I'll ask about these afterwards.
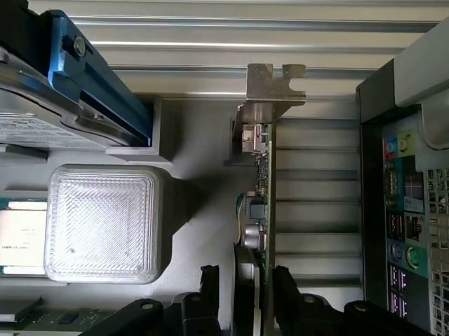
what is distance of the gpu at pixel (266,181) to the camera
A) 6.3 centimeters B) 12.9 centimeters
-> B
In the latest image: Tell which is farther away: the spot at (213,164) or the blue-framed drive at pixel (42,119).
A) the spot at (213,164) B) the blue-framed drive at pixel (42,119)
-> A
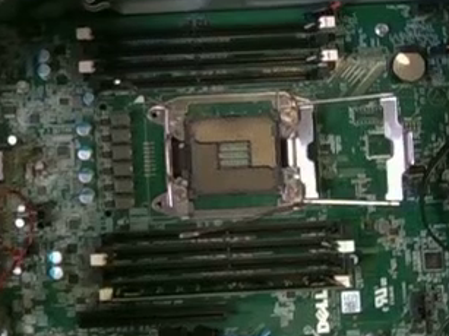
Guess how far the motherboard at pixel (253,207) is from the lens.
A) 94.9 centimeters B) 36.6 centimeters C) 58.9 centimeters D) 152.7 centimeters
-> B
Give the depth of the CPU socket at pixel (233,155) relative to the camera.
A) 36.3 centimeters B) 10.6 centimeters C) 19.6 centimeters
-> A
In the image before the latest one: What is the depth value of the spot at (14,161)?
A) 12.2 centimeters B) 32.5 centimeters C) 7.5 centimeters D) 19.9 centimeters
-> D
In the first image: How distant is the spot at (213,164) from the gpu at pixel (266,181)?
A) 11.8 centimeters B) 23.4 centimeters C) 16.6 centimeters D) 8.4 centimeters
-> D
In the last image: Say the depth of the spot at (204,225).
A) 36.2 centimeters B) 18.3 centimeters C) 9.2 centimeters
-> A
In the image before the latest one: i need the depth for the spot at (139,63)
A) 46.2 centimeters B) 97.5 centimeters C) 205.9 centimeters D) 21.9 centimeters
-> D
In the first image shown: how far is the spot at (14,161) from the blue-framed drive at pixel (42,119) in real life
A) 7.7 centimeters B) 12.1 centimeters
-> B
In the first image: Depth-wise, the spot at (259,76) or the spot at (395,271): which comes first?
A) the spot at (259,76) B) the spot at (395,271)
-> A
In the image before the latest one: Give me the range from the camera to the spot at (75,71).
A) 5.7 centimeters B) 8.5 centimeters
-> B
